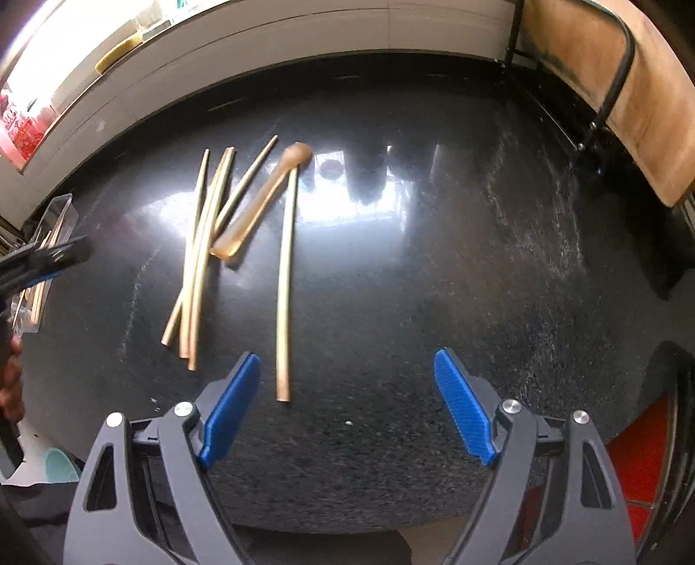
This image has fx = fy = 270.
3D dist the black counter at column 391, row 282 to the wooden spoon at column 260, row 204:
14.1 centimetres
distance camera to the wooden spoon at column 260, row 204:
23.5 centimetres
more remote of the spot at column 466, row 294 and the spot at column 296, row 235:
the spot at column 296, row 235
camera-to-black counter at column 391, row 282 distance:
20.0 centimetres
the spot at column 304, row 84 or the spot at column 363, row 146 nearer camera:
the spot at column 363, row 146
